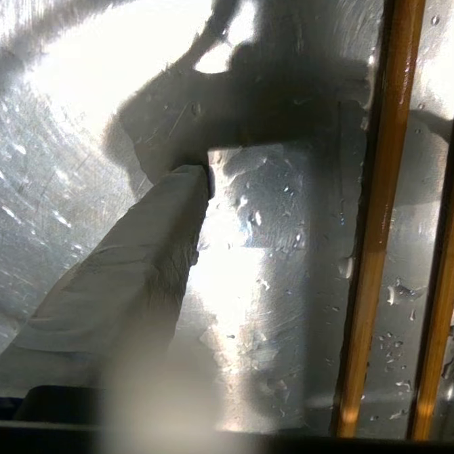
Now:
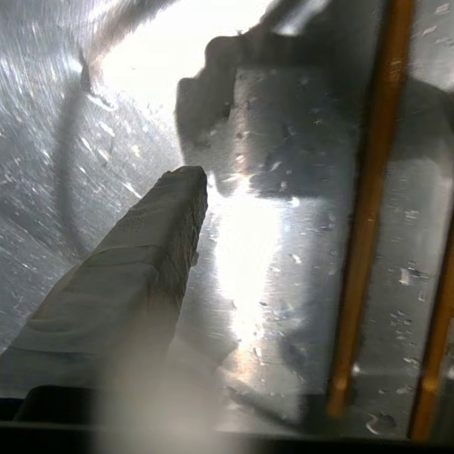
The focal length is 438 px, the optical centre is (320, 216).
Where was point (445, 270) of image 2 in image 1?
[439, 283]
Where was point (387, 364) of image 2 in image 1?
[378, 390]
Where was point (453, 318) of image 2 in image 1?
[449, 335]
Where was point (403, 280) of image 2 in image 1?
[391, 300]
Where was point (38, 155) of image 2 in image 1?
out of view
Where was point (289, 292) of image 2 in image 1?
[260, 321]
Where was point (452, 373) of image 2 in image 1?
[449, 393]
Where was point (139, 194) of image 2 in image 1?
[68, 223]
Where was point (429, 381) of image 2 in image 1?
[424, 403]
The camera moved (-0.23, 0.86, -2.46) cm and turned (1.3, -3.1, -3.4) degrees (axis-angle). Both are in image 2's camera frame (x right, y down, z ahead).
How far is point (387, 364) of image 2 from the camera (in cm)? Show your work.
Match in image 1: (378, 390)
Lens distortion: small
Corrected for the turn = (378, 390) rotated by (-1.3, 3.1, 3.4) degrees = (392, 407)
Shift in y = 407 - 364 = 43 px
Pixels from centre = 407 - 216 = 191 px
Depth = (focal length * move down - pixels from centre * move ahead) / shift = (438 * 0.86 - 191 * (-2.46)) / 43 = (376.68 - (-469.86)) / 43 = 846.54 / 43 = 19.7 cm
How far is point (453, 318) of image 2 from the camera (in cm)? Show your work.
Match in image 1: (449, 335)
Lens distortion: small
Corrected for the turn = (449, 335) rotated by (-1.3, 3.1, 3.4) degrees = (468, 356)
Shift in y = 356 - 318 = 38 px
Pixels from centre = 356 - 216 = 140 px
Depth = (focal length * move down - pixels from centre * move ahead) / shift = (438 * 0.86 - 140 * (-2.46)) / 38 = (376.68 - (-344.4)) / 38 = 721.08 / 38 = 19.0 cm
